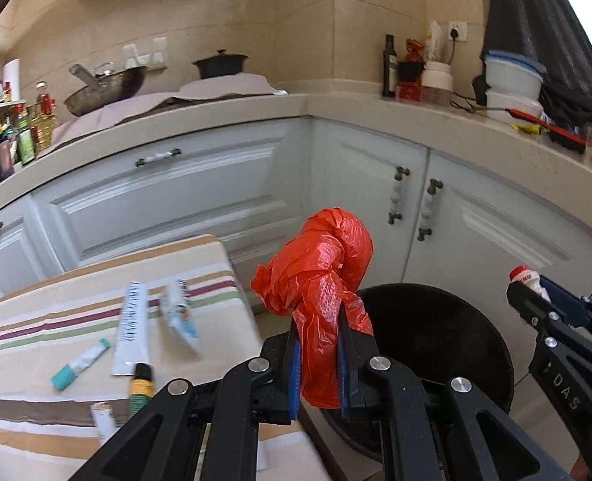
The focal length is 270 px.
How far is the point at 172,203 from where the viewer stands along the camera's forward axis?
2.095 feet

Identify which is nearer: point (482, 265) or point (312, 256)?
point (312, 256)

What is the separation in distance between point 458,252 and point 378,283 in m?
0.26

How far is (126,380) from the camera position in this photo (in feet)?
0.60

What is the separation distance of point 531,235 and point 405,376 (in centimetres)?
35.1

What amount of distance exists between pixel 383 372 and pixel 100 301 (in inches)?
13.85

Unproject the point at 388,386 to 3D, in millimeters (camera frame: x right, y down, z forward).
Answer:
(25, 42, 63)

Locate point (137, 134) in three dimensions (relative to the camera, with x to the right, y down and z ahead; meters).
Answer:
(-0.372, -0.245, 0.498)

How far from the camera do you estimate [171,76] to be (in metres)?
0.88

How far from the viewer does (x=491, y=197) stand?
0.30m

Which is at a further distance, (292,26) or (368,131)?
(292,26)

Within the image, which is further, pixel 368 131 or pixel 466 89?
pixel 466 89

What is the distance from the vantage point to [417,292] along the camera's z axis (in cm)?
37.0

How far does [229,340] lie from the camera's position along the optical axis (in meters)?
0.23

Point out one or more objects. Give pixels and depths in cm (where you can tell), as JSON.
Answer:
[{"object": "striped counter", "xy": [35, 411]}, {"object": "crumpled red plastic bag", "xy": [319, 260], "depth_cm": 11.3}]

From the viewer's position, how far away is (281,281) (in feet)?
0.38

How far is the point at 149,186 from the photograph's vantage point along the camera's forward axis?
1.924 feet

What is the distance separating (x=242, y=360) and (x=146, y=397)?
0.09 meters
